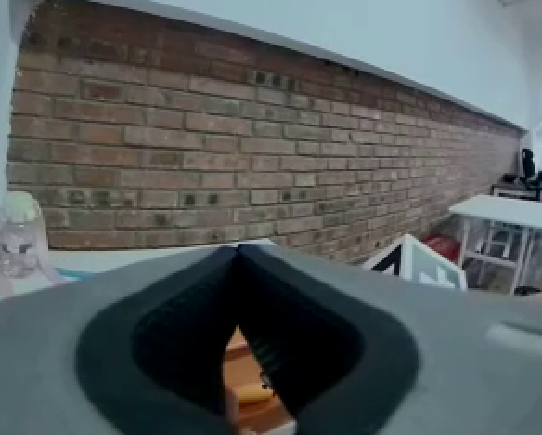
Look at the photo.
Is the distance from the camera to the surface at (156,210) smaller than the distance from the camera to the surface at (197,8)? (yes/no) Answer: No
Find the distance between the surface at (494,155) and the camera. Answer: 2711 millimetres
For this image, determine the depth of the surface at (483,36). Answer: 1772 millimetres
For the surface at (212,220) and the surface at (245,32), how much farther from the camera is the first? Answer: 236 millimetres
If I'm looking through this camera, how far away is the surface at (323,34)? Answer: 779 millimetres
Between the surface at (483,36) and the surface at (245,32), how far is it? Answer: 2389 millimetres
